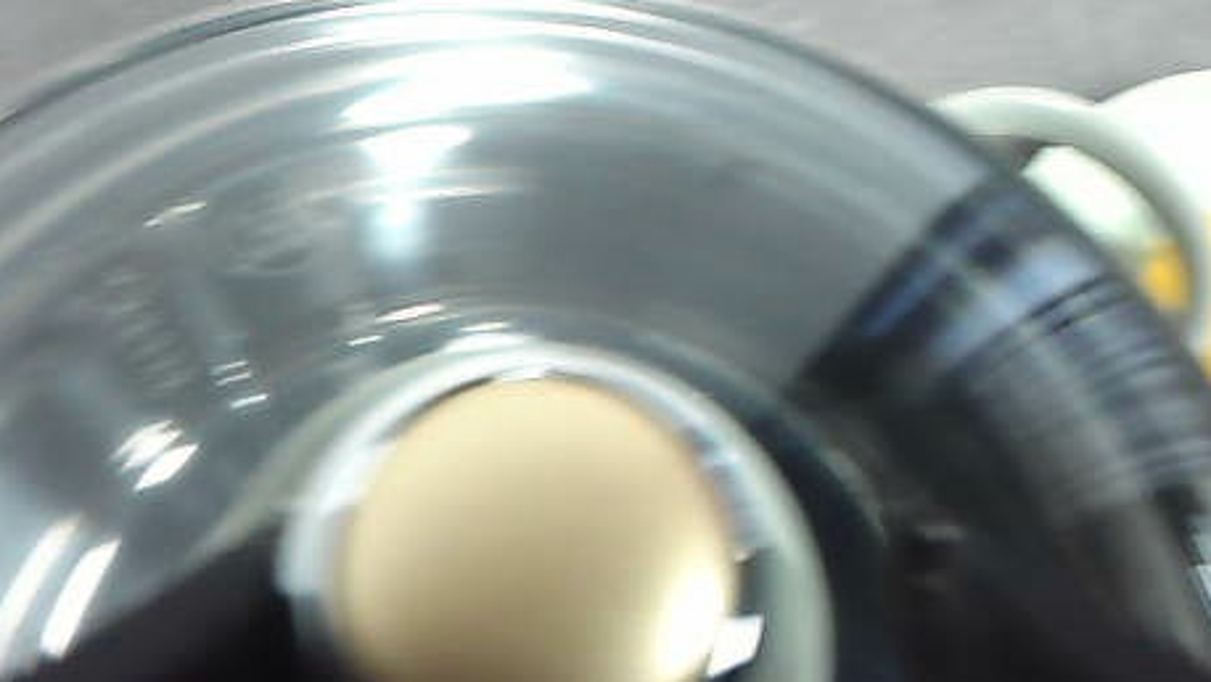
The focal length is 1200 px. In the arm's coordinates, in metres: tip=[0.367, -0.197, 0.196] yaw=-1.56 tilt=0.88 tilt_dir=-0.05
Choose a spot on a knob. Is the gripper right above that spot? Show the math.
Knob: pixel (535, 572)
Going straight down, the gripper lands at: (605, 537)
Error right in the image ≈ -0.008 m
Error up in the image ≈ -0.008 m
Image right, in the arm's axes = (cos(yaw), sin(yaw)) = (cos(-1.56), sin(-1.56)) = (0.011, -1.000)
Image up, in the arm's axes = (-sin(yaw), cos(yaw)) = (1.000, 0.011)
Move = error right · image right + error up · image up = -0.008 · (0.011, -1.000) + (-0.008) · (1.000, 0.011) = (-0.008, 0.008) m
New position = tip + move = (0.367, -0.197) + (-0.008, 0.008) = (0.359, -0.189) m
Length of the move = √((-0.008)² + 0.008²) = 0.011 m
Lined up (within 0.02 m)? 0.011 < 0.02, so yes
